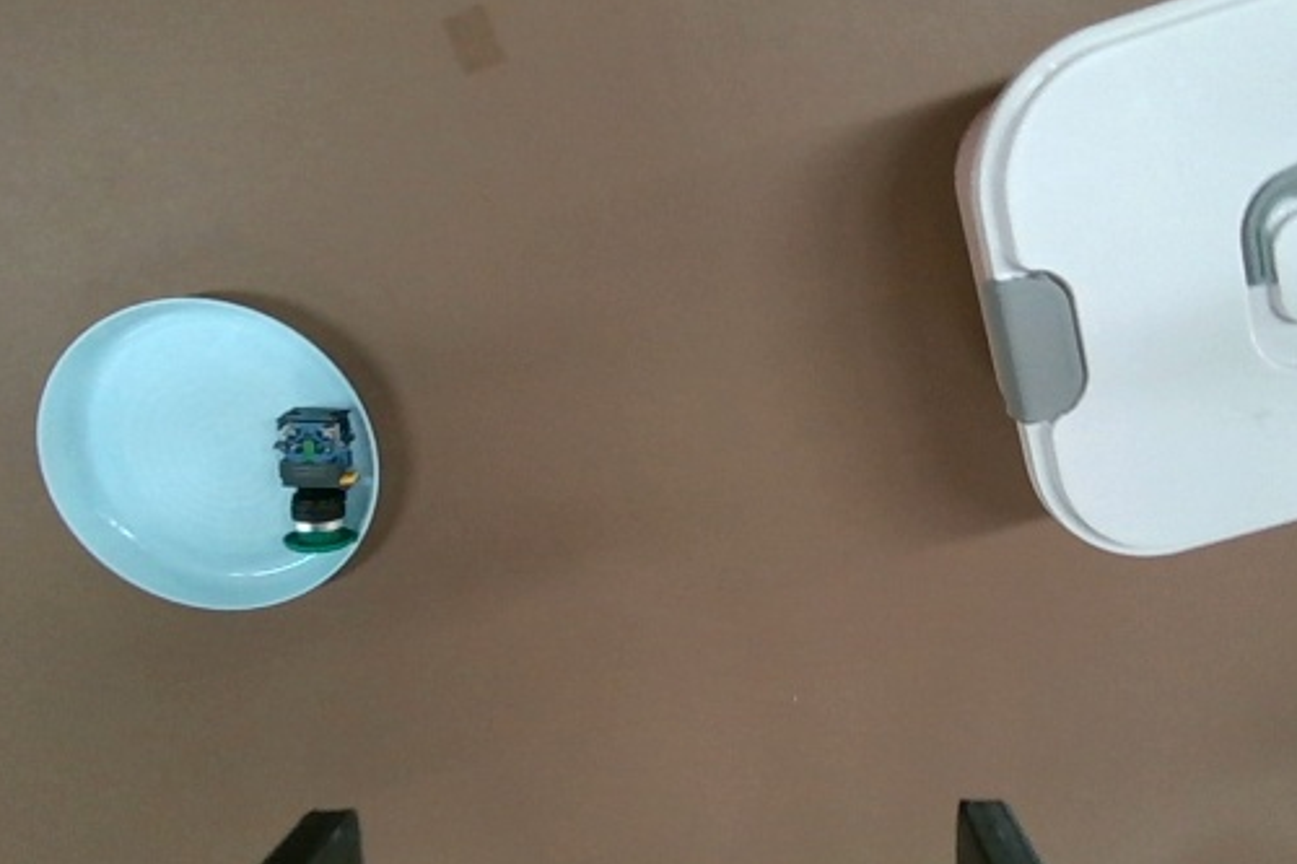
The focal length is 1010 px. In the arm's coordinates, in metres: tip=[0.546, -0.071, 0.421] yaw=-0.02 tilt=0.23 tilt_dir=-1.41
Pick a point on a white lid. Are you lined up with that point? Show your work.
White lid: at (1249, 203)
Going straight down, the gripper lands at: (677, 317)
Gap right in the picture ≈ 0.244 m
Gap up in the picture ≈ 0.070 m
Picture right, in the arm's axes = (cos(yaw), sin(yaw)) = (cos(-0.02), sin(-0.02)) = (1.000, -0.020)
Picture up, in the arm's axes = (-sin(yaw), cos(yaw)) = (0.020, 1.000)
Move = gap right * picture right + gap up * picture up = 0.244 * (1.000, -0.020) + 0.070 * (0.020, 1.000) = (0.245, 0.065) m
New position = tip + move = (0.546, -0.071) + (0.245, 0.065) = (0.791, -0.006) m
Length of the move = sqrt(0.245^2 + 0.065^2) = 0.253 m
Lined up (within 0.02 m)? 0.253 >= 0.02, so no
